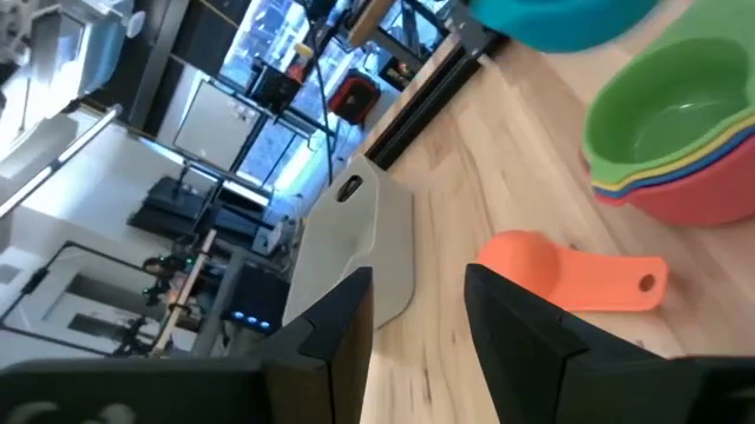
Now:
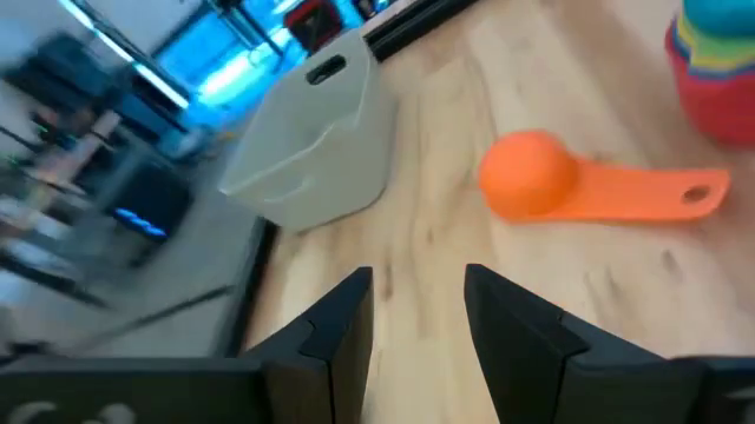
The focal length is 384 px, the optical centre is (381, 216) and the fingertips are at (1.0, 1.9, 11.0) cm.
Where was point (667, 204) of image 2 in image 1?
[628, 293]
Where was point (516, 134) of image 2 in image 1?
[508, 226]
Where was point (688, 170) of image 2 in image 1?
[638, 259]
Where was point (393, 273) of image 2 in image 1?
[429, 375]
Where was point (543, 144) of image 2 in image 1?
[528, 232]
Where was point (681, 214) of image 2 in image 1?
[640, 303]
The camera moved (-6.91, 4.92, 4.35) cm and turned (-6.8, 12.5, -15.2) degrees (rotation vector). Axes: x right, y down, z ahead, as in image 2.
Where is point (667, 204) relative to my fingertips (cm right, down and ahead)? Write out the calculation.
Match in image 1: (628, 293)
Lens distortion: small
With the camera's turn undone = (628, 293) rotated by (6.8, -12.5, 15.2) degrees = (501, 286)
Shift in x = 501 − 667 = -166 px
Pixels from centre = 501 − 381 = 120 px
Depth = (focal length × move right − pixels from centre × move ahead) ÷ shift = (384 × (-6.91) − 120 × 4.35) ÷ (-166) = (-2653.44 − 522) ÷ (-166) = -3175.44 ÷ (-166) = 19.1 cm
Right of the camera ≈ 14.4 cm
Down from the camera ≈ -0.6 cm
Offset = (right, down, depth) − fingertips = (14.4, -0.6, 19.1) − (1.0, 1.9, 11.0) = (13.4, -2.5, 8.1) cm
Would closing now pinch that exact spot? no
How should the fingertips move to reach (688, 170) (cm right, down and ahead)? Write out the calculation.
Match in image 1: (638, 259)
Lens distortion: small
With the camera's turn undone = (638, 259) rotated by (6.8, -12.5, 15.2) degrees = (517, 259)
Shift in x = 517 − 688 = -171 px
Pixels from centre = 517 − 381 = 136 px
Depth = (focal length × move right − pixels from centre × move ahead) ÷ shift = (384 × (-6.91) − 136 × 4.35) ÷ (-171) = (-2653.44 − 591.6) ÷ (-171) = -3245.04 ÷ (-171) = 19.0 cm
Right of the camera ≈ 15.4 cm
Down from the camera ≈ -2.3 cm
Offset = (right, down, depth) − fingertips = (15.4, -2.3, 19.0) − (1.0, 1.9, 11.0) = (14.4, -4.2, 8.0) cm
Would closing now pinch that exact spot? no
